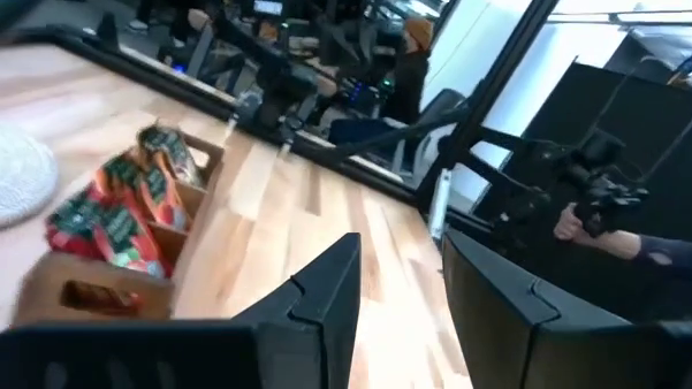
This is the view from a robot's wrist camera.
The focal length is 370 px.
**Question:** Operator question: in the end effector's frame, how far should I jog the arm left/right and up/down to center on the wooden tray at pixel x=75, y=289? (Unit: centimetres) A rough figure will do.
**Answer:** left 18cm; down 8cm

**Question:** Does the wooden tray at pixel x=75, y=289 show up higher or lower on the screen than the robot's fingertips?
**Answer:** lower

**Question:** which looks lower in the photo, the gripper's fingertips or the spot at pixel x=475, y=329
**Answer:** the spot at pixel x=475, y=329

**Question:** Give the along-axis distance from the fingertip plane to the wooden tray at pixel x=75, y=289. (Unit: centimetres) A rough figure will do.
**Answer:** about 8cm

